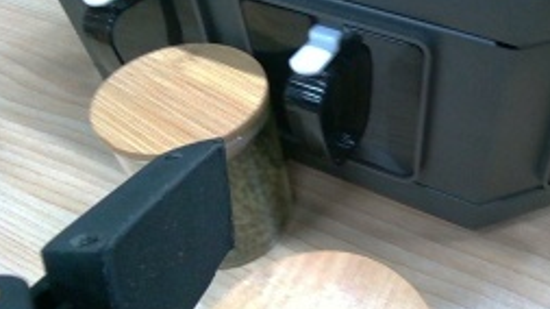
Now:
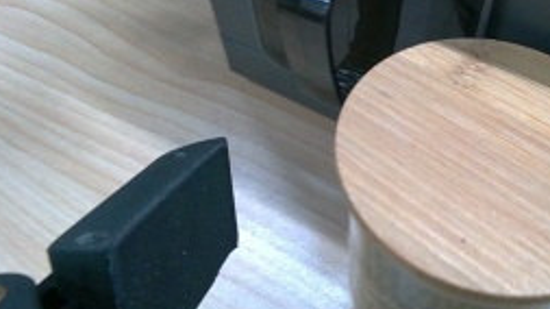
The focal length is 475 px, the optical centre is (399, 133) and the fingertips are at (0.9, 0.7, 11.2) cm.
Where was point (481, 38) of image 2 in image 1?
[205, 43]
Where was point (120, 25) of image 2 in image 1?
[34, 63]
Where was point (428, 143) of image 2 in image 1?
[143, 95]
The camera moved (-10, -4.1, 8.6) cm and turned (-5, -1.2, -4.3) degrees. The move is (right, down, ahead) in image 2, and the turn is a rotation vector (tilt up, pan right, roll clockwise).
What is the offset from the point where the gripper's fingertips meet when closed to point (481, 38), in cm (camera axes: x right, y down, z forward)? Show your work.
Match in image 1: (205, 43)
Lens distortion: small
With the camera's turn undone = (205, 43) rotated by (5, 1.2, 4.3) degrees = (221, -14)
Disparity in x = 221 − 481 = -260 px
Pixels from centre = 221 − 399 = -178 px
Depth = (focal length × move right − pixels from centre × move ahead) ÷ disparity = (475 × (-10) − (-178) × 8.6) ÷ (-260) = (-4750 − (-1530.8)) ÷ (-260) = -3219.2 ÷ (-260) = 12.4 cm
Right of the camera = (x − centre x) × depth ÷ focal length = (481 − 399) × 12.4 ÷ 475 = 2.1 cm
Down from the camera = (y − centre y) × depth ÷ focal length = (38 − 133) × 12.4 ÷ 475 = -2.5 cm
From the fingertips = (right, down, depth) − fingertips = (2.1, -2.5, 12.4) − (0.9, 0.7, 11.2) = (1.2, -3.2, 1.2) cm
Would the fingertips close on that exact spot? no
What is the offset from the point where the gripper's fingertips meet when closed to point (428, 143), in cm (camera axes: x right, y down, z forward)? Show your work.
Match in image 1: (143, 95)
Lens distortion: small
With the camera's turn undone = (143, 95) rotated by (5, 1.2, 4.3) degrees = (158, 35)
Disparity in x = 158 − 428 = -270 px
Pixels from centre = 158 − 399 = -241 px
Depth = (focal length × move right − pixels from centre × move ahead) ÷ disparity = (475 × (-10) − (-241) × 8.6) ÷ (-270) = (-4750 − (-2072.6)) ÷ (-270) = -2677.4 ÷ (-270) = 9.9 cm
Right of the camera = (x − centre x) × depth ÷ focal length = (428 − 399) × 9.9 ÷ 475 = 0.6 cm
Down from the camera = (y − centre y) × depth ÷ focal length = (143 − 133) × 9.9 ÷ 475 = 0.2 cm
From the fingertips = (right, down, depth) − fingertips = (0.6, 0.2, 9.9) − (0.9, 0.7, 11.2) = (-0.3, -0.5, -1.3) cm
Would the fingertips close on that exact spot? yes
